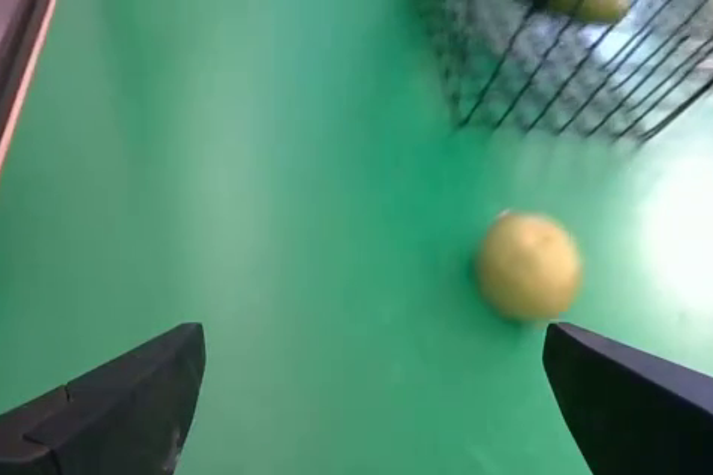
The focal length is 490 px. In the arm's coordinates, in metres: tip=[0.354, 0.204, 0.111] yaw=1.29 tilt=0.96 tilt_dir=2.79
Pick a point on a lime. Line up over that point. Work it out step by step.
Lime: at (526, 265)
Spot straight below the gripper: (338, 472)
Error right in the picture ≈ 0.089 m
Error up in the picture ≈ 0.091 m
Picture right, in the arm's axes = (cos(yaw), sin(yaw)) = (cos(1.29), sin(1.29)) = (0.277, 0.961)
Picture up, in the arm's axes = (-sin(yaw), cos(yaw)) = (-0.961, 0.277)
Move = error right * picture right + error up * picture up = 0.089 * (0.277, 0.961) + 0.091 * (-0.961, 0.277) = (-0.063, 0.111) m
New position = tip + move = (0.354, 0.204) + (-0.063, 0.111) = (0.291, 0.315) m
Distance to move = sqrt((-0.063)^2 + 0.111^2) = 0.128 m
Lined up before moving (within 0.02 m)? 0.128 >= 0.02, so no
